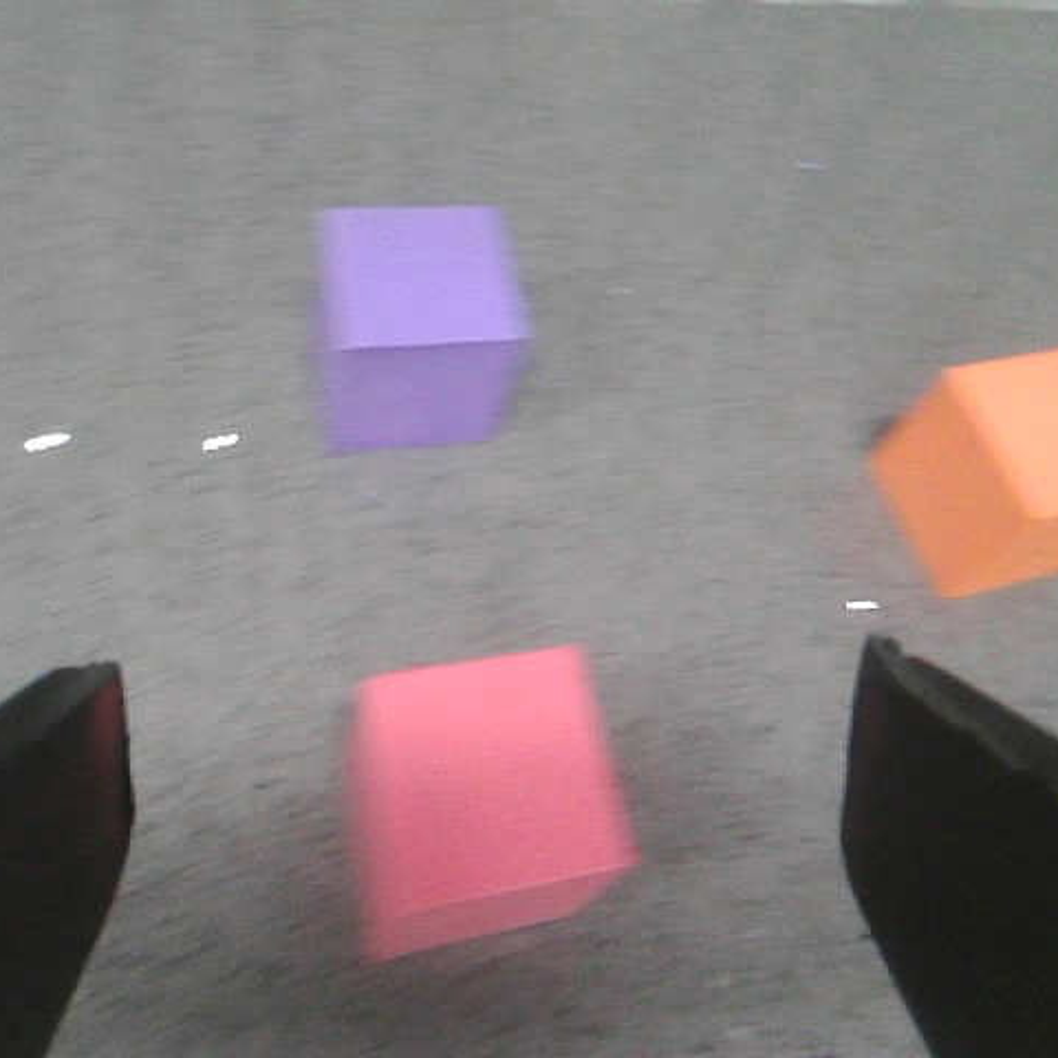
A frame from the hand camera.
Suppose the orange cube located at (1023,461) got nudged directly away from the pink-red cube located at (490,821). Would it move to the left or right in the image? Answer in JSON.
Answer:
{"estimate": "right"}
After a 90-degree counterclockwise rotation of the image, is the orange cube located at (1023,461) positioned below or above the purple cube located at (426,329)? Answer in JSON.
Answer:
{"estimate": "above"}
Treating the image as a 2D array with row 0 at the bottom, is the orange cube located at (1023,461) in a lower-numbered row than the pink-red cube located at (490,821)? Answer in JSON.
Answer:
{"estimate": "no"}
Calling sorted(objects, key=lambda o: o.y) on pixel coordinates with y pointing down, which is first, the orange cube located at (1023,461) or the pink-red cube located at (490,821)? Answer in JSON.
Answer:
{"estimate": "the orange cube"}
